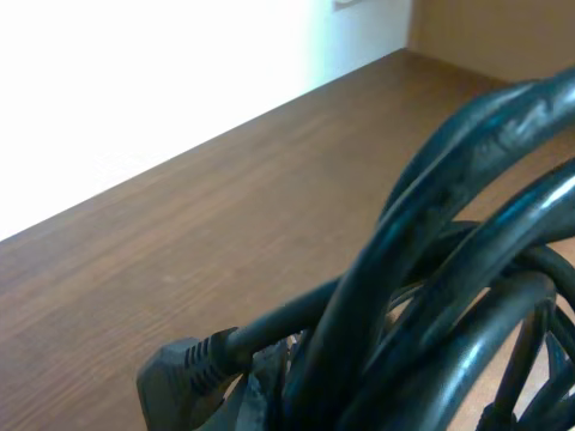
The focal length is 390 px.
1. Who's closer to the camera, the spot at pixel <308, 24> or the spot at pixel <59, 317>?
spot at pixel <59, 317>
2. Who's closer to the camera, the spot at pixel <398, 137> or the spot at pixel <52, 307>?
spot at pixel <52, 307>
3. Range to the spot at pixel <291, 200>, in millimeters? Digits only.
518
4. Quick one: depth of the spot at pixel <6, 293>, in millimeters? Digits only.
443
